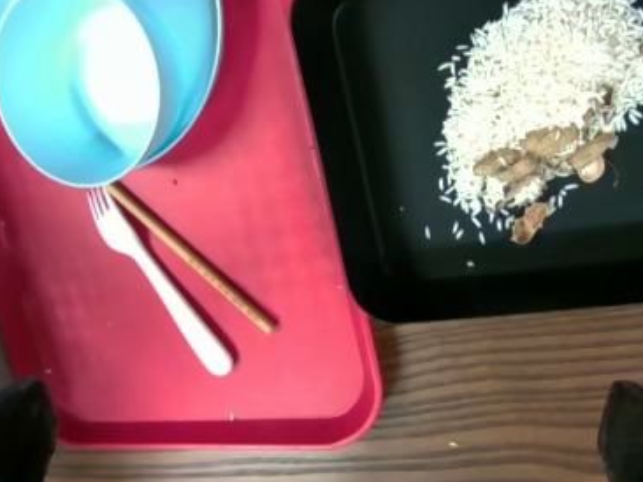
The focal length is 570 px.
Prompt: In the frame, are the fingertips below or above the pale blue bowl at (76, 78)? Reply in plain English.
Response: The fingertips appear below the pale blue bowl at (76, 78) in the frame.

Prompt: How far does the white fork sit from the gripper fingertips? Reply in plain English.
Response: About 0.331 m straight-line.

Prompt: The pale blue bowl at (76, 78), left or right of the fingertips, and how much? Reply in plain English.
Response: My estimate is 0.170 m left.

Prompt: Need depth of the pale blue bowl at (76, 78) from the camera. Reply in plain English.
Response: About 0.380 m.

